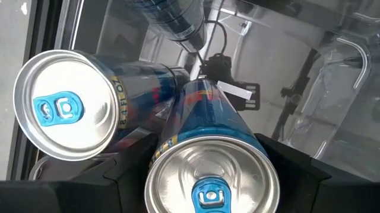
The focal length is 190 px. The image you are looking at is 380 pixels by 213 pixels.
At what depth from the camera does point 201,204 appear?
0.232 feet

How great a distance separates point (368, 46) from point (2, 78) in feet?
1.35

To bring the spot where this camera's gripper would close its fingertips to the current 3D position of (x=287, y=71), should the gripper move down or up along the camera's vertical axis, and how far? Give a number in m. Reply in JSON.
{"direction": "up", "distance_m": 0.057}

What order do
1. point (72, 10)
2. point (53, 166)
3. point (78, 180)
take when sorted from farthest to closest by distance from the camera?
point (53, 166), point (72, 10), point (78, 180)

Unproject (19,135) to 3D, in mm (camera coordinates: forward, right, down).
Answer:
(242, -219, 34)

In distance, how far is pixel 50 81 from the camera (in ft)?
0.25

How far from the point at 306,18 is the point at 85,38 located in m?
0.23

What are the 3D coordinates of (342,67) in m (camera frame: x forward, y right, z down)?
(0.190, 0.151, -0.041)

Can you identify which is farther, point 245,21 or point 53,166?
point 53,166

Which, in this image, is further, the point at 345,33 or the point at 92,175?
the point at 345,33

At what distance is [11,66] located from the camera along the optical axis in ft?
0.77

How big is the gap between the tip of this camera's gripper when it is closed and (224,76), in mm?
114

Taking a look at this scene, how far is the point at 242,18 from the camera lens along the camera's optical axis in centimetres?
19.4

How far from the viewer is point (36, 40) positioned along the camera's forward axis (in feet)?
0.71

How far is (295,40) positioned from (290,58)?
1.8 cm

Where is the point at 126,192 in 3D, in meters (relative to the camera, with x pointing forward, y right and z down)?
(0.066, -0.022, 0.029)

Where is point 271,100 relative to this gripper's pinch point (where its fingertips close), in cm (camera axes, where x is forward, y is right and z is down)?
(9.5, 7.5, -2.8)

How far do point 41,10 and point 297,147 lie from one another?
1.051ft

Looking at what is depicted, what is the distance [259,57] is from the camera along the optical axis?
199 mm

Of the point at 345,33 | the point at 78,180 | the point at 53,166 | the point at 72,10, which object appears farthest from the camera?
the point at 53,166

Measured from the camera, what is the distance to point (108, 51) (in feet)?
0.71

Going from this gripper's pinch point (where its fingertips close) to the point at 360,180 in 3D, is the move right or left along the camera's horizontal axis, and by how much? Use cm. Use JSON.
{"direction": "right", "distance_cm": 3.9}

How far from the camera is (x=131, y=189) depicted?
2.75 inches

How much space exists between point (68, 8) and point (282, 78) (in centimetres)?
24.6

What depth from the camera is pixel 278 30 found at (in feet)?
0.63

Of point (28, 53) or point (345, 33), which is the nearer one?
point (345, 33)

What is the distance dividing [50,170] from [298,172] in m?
0.30
